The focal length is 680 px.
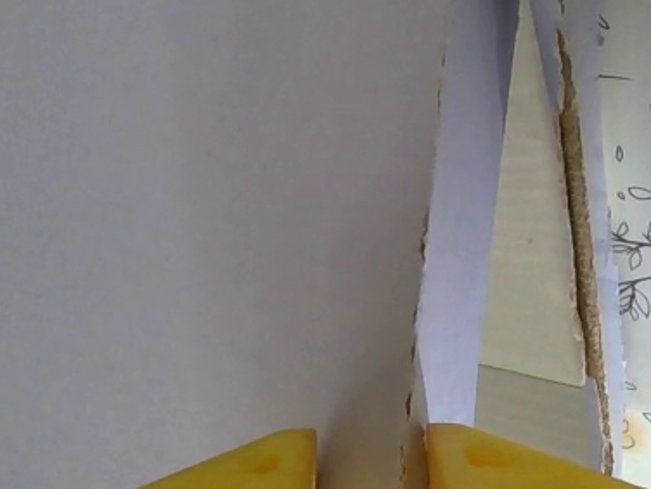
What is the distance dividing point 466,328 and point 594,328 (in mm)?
55

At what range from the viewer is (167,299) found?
11.8cm

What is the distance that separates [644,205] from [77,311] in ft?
0.381

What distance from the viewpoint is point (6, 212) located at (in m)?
0.151

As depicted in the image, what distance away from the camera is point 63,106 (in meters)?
0.139

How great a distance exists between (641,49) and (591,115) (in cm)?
1.5

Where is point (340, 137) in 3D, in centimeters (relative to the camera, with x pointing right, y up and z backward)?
(0.2, 1.5, -9.6)

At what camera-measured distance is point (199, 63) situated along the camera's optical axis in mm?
114

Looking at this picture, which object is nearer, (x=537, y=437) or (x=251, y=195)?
(x=251, y=195)

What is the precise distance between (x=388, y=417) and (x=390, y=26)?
52 mm

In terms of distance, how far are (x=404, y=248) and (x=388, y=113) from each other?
18mm

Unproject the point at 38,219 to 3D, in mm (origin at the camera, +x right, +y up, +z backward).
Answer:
(-59, 5, -143)

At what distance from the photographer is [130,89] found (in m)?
0.125

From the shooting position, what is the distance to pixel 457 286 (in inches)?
4.00

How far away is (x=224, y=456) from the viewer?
0.083 metres

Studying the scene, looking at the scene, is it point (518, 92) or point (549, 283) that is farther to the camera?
point (549, 283)

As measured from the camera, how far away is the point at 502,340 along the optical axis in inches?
7.13

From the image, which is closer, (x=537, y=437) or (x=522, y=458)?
(x=522, y=458)

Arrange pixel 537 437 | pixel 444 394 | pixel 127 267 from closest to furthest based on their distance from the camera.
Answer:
pixel 444 394, pixel 127 267, pixel 537 437

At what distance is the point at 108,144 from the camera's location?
0.424 feet

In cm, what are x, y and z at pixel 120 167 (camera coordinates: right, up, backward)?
(-3.8, 1.4, -12.7)

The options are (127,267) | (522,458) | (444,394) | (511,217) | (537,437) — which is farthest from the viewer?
(537,437)

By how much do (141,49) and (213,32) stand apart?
19 mm
